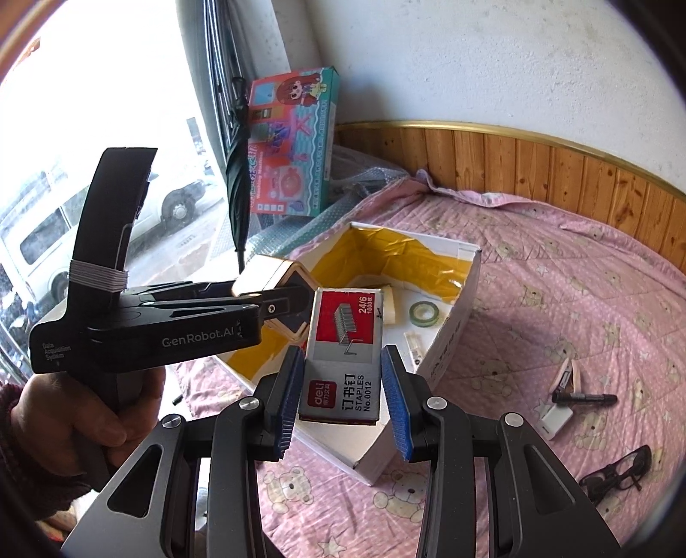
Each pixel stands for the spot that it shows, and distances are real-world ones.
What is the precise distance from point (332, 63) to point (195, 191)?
13.178 ft

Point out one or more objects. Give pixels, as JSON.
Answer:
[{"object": "pen", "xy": [585, 398]}]

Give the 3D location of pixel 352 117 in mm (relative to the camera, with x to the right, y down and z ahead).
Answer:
(46, -597, 813)

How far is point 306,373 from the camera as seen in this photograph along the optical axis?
116 millimetres

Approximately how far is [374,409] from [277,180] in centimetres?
78.6

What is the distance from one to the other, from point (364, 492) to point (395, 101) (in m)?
0.91

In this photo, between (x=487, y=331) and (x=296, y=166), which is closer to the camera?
(x=487, y=331)

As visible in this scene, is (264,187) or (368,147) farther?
(368,147)

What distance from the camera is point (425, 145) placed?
0.69m

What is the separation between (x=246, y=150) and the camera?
0.69 metres

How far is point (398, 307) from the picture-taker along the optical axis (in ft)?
1.43

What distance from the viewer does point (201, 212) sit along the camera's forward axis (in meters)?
3.81

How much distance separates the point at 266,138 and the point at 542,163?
794mm

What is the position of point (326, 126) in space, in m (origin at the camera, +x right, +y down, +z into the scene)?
(-0.038, -0.461, 0.676)

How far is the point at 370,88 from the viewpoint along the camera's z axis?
0.68 m

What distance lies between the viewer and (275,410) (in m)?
0.07

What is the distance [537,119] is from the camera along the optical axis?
15.61 inches
